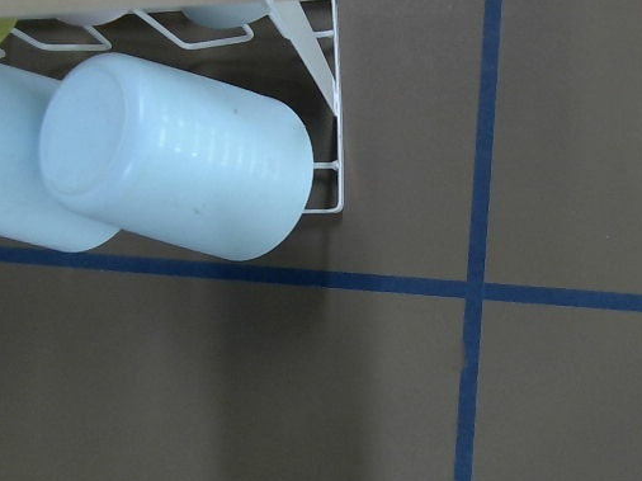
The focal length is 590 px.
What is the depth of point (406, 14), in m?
0.350
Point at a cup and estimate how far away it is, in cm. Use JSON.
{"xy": [3, 199], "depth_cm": 20.7}
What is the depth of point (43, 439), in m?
0.349
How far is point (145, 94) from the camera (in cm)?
18.9
